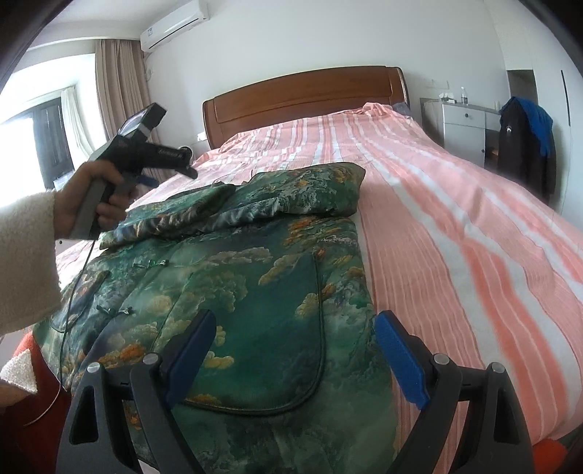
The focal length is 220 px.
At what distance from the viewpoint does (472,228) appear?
0.250m

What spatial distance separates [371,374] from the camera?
10.6 cm

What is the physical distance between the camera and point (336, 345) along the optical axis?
12.5cm

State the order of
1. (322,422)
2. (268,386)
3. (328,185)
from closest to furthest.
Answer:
(322,422) < (268,386) < (328,185)

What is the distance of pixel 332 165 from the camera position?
369mm

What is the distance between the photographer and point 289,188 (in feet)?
1.021

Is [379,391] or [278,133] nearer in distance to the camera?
[379,391]

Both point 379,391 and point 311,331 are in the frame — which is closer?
point 379,391

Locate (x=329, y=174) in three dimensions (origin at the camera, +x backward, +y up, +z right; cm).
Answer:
(-32.8, 11.6, 5.4)

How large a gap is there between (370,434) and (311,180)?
0.313m

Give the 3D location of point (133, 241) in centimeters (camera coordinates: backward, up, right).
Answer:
(-36.8, 1.7, -32.2)

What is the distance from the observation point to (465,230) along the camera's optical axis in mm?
250

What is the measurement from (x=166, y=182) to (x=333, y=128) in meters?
1.102

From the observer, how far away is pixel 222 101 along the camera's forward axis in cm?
166.8

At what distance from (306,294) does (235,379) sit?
0.080 meters

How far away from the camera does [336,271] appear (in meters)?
0.179

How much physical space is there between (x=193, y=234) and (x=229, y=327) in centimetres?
22.6
